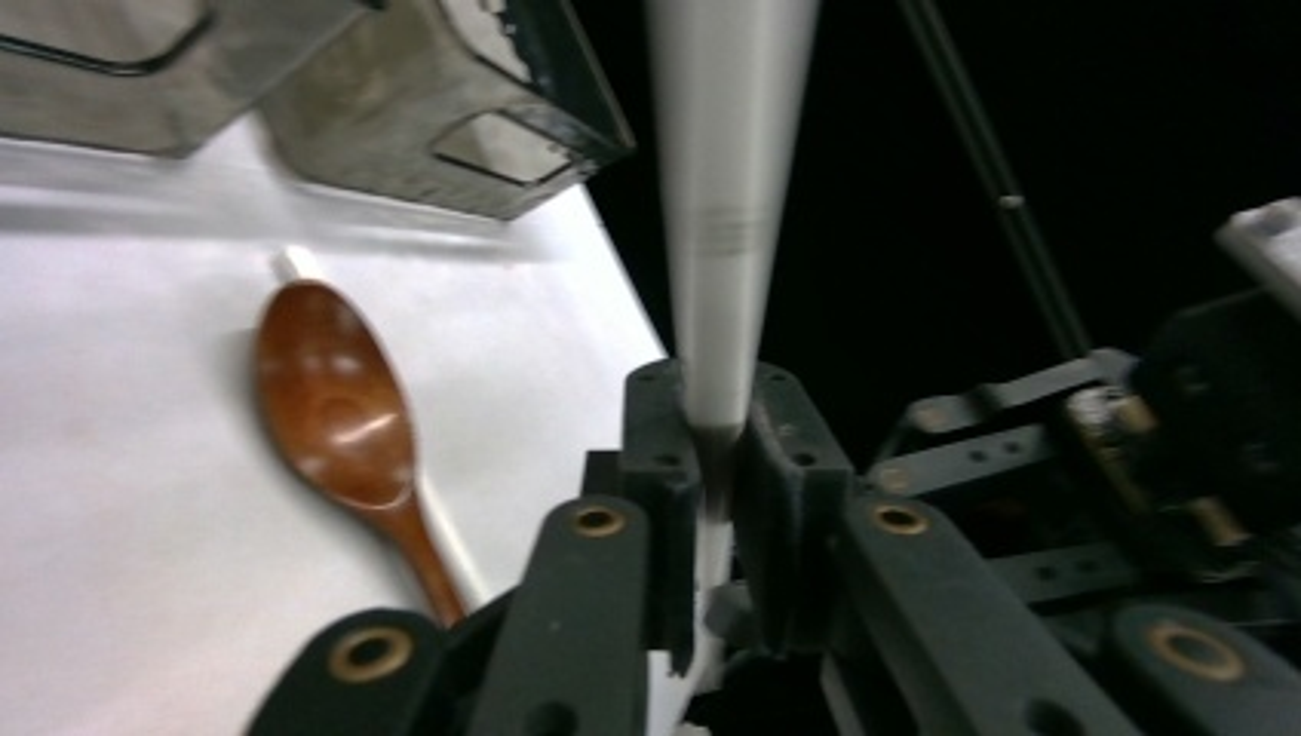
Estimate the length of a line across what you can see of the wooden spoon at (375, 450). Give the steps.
Real size ~ 3.3 cm
Endpoints: (311, 483), (413, 432)
Size in the image = sqrt((413 - 311)**2 + (483 - 432)**2) = 114 px
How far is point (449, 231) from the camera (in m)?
0.293
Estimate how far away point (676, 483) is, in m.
0.077
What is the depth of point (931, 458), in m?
0.154
